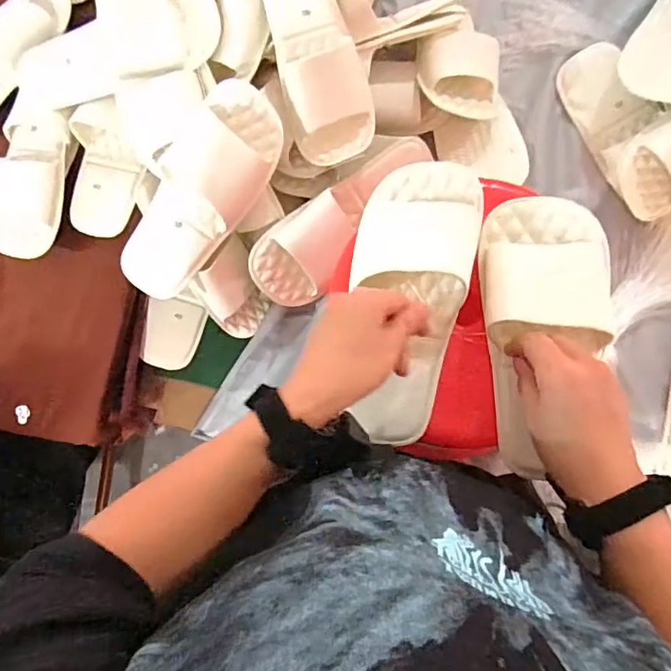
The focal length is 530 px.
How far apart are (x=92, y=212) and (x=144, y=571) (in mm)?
504

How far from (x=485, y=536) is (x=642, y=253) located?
56.2 cm

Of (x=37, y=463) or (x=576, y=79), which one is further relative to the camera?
(x=576, y=79)

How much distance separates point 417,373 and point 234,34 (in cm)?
46.9

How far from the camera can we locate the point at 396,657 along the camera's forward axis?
0.19m

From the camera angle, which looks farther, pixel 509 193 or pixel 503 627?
pixel 509 193

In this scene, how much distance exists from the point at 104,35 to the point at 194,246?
270 millimetres

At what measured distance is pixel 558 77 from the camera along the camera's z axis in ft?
2.59

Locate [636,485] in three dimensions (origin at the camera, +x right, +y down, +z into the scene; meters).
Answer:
(0.199, 0.102, 0.365)

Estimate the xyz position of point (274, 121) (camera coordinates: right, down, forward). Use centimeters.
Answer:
(-7.2, -23.7, 62.3)

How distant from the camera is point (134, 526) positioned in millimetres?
338

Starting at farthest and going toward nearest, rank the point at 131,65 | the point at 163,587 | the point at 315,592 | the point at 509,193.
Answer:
1. the point at 131,65
2. the point at 509,193
3. the point at 163,587
4. the point at 315,592

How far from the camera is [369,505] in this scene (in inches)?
11.67

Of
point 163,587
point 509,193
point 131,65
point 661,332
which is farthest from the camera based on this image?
point 661,332

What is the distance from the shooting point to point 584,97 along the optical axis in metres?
0.77

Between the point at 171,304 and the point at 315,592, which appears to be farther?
the point at 171,304

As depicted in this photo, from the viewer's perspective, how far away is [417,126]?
74.7cm

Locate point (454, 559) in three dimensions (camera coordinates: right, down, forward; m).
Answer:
(0.058, 0.112, 0.258)

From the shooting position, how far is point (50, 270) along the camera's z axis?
699 millimetres

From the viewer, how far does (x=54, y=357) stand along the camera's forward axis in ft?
2.27

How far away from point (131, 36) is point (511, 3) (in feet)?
1.71

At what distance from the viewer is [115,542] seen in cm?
33.0

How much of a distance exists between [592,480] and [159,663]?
1.000ft
